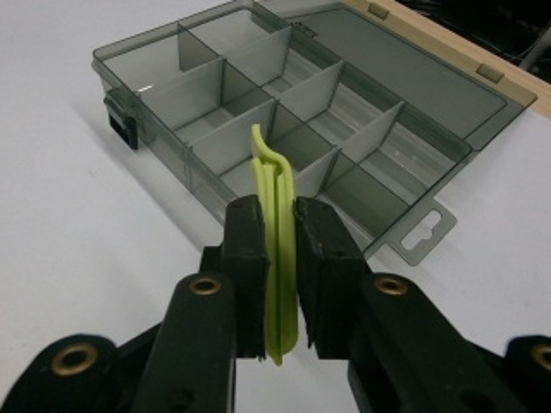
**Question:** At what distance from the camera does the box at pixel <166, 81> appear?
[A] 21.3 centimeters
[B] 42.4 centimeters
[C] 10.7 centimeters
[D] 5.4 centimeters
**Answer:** A

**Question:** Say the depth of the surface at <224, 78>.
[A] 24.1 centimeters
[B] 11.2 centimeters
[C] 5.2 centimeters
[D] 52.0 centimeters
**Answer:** A

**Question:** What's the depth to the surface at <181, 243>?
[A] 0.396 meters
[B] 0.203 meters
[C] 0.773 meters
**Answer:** B

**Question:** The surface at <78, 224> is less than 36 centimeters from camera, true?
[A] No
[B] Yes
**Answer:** B

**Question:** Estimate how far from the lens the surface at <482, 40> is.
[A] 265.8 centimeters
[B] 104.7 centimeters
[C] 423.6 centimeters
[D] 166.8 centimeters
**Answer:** D

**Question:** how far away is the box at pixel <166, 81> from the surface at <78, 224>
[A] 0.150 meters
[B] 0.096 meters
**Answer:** B

